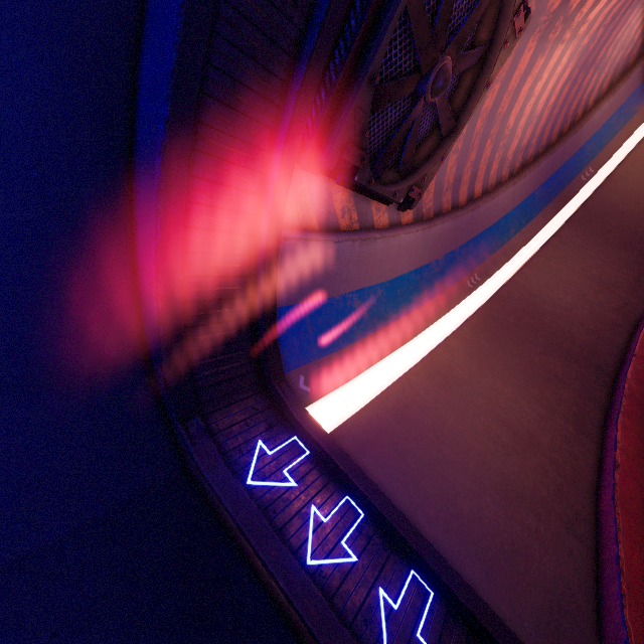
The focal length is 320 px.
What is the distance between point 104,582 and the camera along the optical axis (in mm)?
3451

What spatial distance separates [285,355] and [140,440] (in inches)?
142

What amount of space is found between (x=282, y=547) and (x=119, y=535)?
78.5 inches

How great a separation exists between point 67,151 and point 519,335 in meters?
16.9

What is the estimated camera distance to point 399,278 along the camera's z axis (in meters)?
12.5

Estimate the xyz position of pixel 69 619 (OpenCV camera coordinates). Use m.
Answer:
(-2.45, 2.89, 3.13)

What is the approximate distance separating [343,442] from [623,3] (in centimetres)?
2365

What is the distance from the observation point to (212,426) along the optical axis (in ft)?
17.9

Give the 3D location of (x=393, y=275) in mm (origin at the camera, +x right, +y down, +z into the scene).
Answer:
(2709, -1762, 12125)

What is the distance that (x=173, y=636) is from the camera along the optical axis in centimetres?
337

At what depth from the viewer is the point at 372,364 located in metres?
9.92

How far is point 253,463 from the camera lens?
535 centimetres

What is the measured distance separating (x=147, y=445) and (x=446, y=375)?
389 inches

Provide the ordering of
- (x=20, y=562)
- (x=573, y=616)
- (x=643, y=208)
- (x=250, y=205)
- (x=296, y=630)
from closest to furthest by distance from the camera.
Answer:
(x=20, y=562) → (x=296, y=630) → (x=250, y=205) → (x=573, y=616) → (x=643, y=208)

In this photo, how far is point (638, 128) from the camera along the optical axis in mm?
25516

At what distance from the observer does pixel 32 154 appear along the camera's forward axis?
12.3 ft

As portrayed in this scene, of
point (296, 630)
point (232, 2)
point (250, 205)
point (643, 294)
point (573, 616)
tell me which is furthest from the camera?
point (643, 294)

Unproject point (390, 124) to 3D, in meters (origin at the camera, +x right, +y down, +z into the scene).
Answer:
(1.72, -4.92, 8.02)

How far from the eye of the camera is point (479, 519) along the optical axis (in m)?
7.39

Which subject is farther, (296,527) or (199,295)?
(199,295)

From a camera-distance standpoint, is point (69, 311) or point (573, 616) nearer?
point (69, 311)

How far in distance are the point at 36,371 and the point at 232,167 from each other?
4024mm
